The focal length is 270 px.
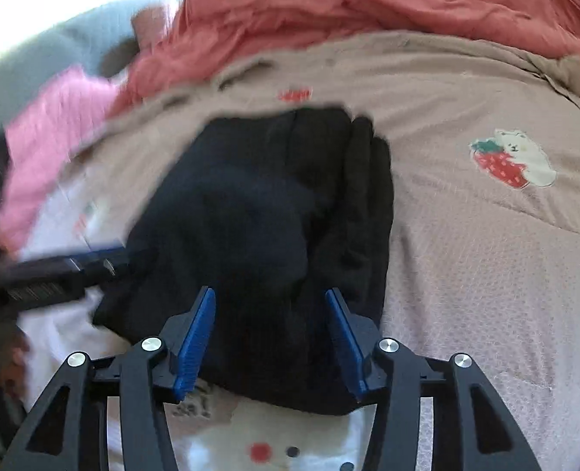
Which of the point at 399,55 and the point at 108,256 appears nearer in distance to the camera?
the point at 108,256

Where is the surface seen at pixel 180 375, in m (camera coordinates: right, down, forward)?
(-0.032, 0.042, 0.066)

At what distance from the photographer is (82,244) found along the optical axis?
0.319 m

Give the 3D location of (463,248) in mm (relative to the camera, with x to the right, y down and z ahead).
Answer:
(124, 10, 159)

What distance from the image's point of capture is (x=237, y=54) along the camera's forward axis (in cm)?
46.5

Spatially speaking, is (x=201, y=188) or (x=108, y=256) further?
(x=201, y=188)

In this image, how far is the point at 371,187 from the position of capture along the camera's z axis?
172mm

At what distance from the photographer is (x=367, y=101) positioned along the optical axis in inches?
11.67

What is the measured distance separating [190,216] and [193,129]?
29.7 centimetres

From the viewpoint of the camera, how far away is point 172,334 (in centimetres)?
8.1

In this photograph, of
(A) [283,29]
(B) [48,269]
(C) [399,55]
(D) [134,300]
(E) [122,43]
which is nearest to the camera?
(B) [48,269]

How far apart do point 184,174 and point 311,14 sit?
46.8 centimetres

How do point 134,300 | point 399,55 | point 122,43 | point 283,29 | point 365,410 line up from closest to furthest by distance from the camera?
1. point 365,410
2. point 134,300
3. point 399,55
4. point 283,29
5. point 122,43

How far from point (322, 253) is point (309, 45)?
1.676 ft

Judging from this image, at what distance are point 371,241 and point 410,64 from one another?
1.126ft

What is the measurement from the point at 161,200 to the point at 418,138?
9.70 inches

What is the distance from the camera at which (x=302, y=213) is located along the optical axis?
0.512ft

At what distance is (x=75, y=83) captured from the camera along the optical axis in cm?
57.1

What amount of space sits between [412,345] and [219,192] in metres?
0.153

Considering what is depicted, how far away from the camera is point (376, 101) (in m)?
0.293

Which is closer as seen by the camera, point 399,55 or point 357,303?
point 357,303

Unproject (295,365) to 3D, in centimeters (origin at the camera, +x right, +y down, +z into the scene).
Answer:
(0.3, 6.4, 12.0)

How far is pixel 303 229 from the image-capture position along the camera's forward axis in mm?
152
